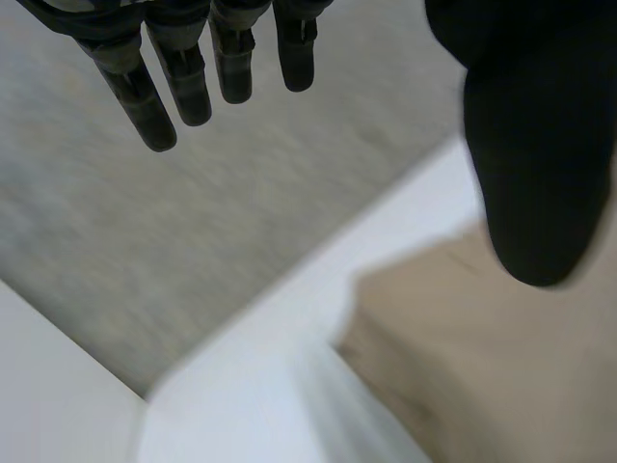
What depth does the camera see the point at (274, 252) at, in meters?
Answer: 0.667 meters
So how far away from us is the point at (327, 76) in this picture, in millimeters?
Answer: 626 millimeters
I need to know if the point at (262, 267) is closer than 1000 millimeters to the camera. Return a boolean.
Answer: true
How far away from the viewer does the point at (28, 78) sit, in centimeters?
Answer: 52.5 centimeters
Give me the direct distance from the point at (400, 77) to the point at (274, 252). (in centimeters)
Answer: 37.7 centimeters
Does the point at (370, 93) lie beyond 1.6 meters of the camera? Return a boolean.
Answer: false
